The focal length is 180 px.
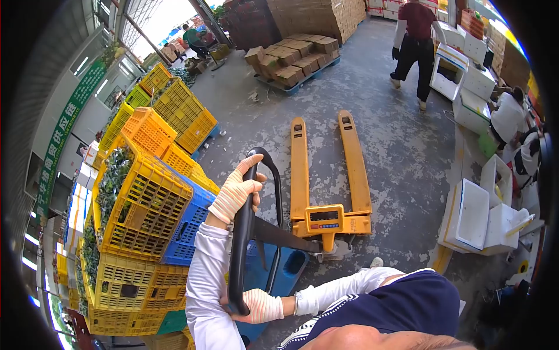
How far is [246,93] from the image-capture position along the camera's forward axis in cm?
268.6

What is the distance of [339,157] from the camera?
164.3 centimetres

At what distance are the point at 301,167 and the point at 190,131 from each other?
1.526 meters

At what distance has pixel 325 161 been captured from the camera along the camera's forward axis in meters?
1.676

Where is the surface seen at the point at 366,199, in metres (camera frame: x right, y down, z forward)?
(0.705, 0.174, 1.330)

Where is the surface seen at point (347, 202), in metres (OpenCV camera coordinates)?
(0.590, 0.209, 1.462)

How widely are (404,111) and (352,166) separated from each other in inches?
42.15

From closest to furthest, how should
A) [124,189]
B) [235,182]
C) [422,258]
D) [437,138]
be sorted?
[235,182], [124,189], [422,258], [437,138]

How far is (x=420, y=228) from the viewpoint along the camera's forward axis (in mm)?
1131

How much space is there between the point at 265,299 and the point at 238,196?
0.766 ft

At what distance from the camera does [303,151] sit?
5.557 feet

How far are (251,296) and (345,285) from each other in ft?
0.705

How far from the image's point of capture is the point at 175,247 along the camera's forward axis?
671mm

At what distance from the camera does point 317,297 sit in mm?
335

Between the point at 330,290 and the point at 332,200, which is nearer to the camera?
the point at 330,290

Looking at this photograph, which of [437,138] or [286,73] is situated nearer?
[437,138]

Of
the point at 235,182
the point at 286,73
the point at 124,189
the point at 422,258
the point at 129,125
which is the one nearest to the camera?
the point at 235,182

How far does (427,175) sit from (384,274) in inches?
61.28

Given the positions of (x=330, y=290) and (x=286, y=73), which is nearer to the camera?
(x=330, y=290)

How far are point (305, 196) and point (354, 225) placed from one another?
0.517m

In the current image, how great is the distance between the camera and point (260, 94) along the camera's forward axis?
2519 millimetres

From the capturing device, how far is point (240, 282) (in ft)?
0.956

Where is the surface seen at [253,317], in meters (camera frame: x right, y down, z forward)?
(-0.054, 0.291, 0.288)
